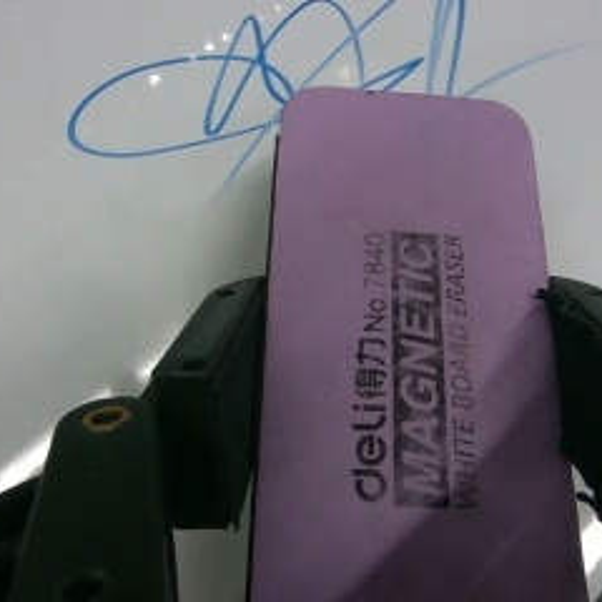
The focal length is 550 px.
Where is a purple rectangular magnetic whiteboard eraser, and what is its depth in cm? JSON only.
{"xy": [415, 500], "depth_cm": 7.5}
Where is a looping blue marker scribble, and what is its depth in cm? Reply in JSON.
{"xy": [244, 68], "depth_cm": 14.7}
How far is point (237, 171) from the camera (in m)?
0.14
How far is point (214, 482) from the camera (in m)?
0.07
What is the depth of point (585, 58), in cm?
15.3
